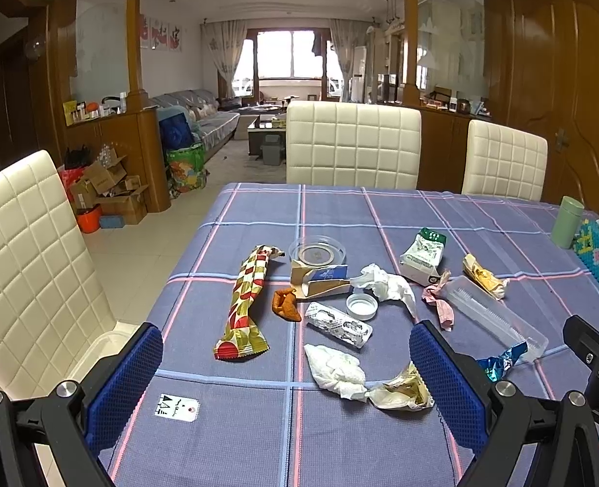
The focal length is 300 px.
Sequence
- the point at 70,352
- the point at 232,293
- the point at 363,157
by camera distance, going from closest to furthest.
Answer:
the point at 232,293 → the point at 70,352 → the point at 363,157

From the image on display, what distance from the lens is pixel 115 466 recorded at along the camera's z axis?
172 millimetres

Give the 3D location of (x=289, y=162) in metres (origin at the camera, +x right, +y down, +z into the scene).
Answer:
(-0.026, -0.227, 0.821)

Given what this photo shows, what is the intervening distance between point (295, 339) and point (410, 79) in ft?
6.922

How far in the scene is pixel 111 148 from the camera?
1.958 m

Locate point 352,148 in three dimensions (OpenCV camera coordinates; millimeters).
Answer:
(150, -267, 811)

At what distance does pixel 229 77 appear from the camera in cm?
502.7

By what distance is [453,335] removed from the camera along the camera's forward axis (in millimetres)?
329

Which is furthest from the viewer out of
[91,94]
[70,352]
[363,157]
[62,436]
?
[91,94]

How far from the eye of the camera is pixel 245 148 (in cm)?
394.9

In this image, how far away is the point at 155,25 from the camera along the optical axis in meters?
3.004

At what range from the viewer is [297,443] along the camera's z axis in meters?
0.220

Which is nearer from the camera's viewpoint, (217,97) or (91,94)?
(91,94)

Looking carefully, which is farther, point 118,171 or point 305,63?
point 305,63

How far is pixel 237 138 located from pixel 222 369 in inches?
178.92

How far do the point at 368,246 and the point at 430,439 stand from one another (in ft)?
1.091

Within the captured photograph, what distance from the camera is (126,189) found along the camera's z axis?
2.035 meters

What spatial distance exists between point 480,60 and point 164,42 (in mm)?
4090

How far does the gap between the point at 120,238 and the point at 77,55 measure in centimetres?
173.0

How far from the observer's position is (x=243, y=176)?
3001 mm

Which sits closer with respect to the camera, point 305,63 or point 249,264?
point 249,264

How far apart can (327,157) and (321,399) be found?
2.246ft

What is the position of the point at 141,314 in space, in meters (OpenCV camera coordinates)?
(-0.796, 0.358, 1.340)
